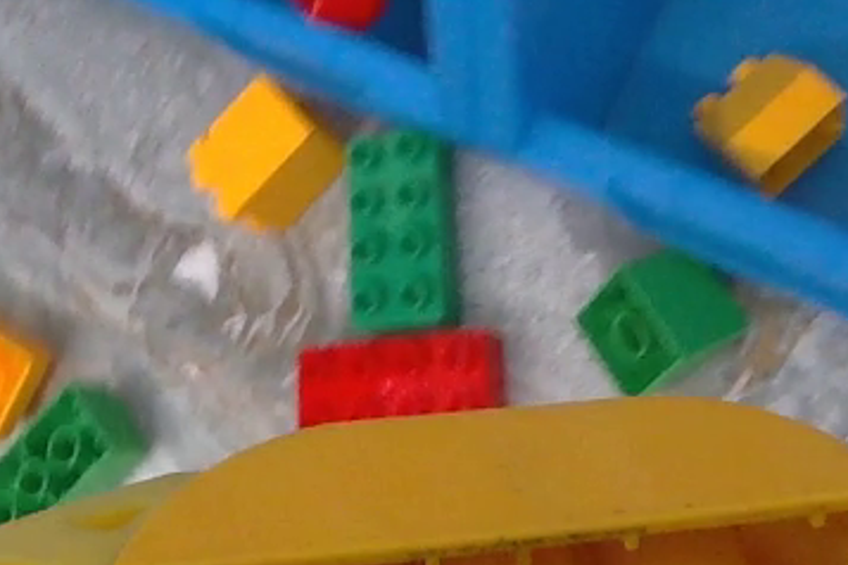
- If I want to set a napkin beside the green brick at x=666, y=309 on the side away from the yellow lego at x=264, y=157, which side of the green brick at x=666, y=309 is that in the image, right or left?
= right
- If the yellow lego at x=264, y=157 were exchanged with the green brick at x=666, y=309, would the yellow lego at x=264, y=157 have to travel leftward in the camera's view?
= no
